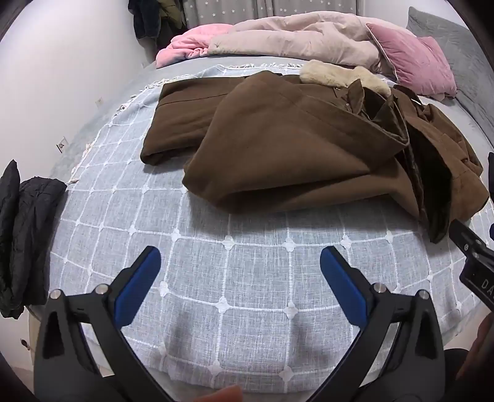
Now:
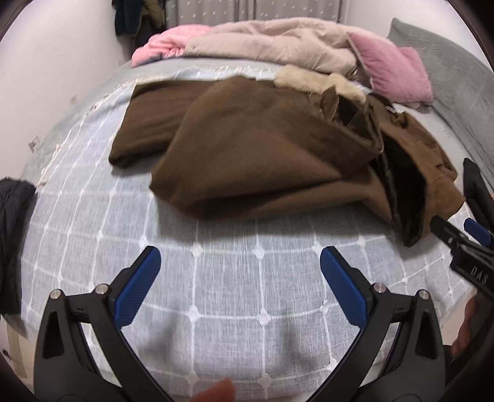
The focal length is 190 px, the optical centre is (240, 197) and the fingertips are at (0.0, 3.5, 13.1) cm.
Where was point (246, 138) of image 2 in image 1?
[275, 134]
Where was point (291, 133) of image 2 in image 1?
[319, 127]
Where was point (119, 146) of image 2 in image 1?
[151, 144]
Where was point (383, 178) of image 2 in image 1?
[409, 172]
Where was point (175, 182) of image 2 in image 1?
[207, 177]
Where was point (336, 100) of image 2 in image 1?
[362, 94]
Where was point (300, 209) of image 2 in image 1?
[330, 202]
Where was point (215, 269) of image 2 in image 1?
[246, 261]
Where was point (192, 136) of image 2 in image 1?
[222, 133]
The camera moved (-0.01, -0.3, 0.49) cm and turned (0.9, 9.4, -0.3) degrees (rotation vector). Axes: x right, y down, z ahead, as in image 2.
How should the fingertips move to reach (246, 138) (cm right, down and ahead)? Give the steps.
Match in image 1: (275, 134)
Lens distortion: small
Without the rotation = (275, 134) rotated by (-0.9, -9.4, 0.3) degrees = (244, 138)
Disparity in x = 244 - 246 = -2 px, too small to triangulate
Depth ≈ 19.1 cm
Right of the camera ≈ 0.6 cm
Down from the camera ≈ -6.1 cm
From the fingertips = (right, down, depth) - fingertips = (0.6, -6.1, 19.1) - (0.0, 3.5, 13.1) = (0.6, -9.6, 6.0) cm
If I closed now, would that point be between the fingertips? no
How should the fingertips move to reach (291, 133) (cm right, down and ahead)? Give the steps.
Match in image 1: (319, 127)
Lens distortion: too large to triangulate
Depth ≈ 20.4 cm
Right of the camera ≈ 5.9 cm
Down from the camera ≈ -7.4 cm
From the fingertips = (right, down, depth) - fingertips = (5.9, -7.4, 20.4) - (0.0, 3.5, 13.1) = (5.9, -10.9, 7.3) cm
If I closed now, would that point be between the fingertips? no
